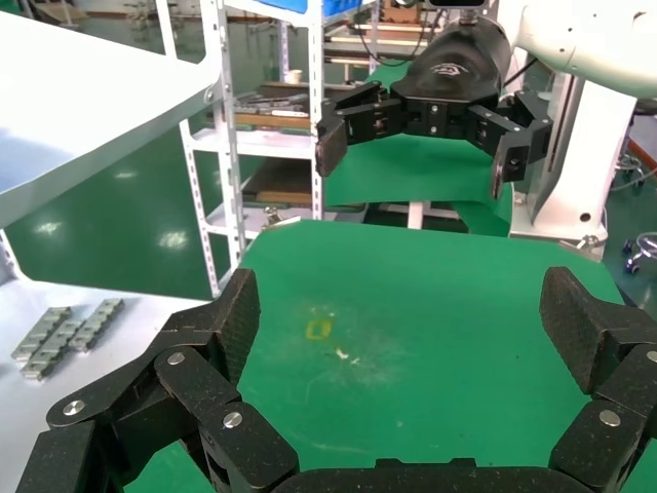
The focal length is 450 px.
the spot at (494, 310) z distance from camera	23.0in
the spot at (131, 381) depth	4.1in
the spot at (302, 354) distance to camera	20.6in
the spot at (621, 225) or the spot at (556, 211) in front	the spot at (556, 211)
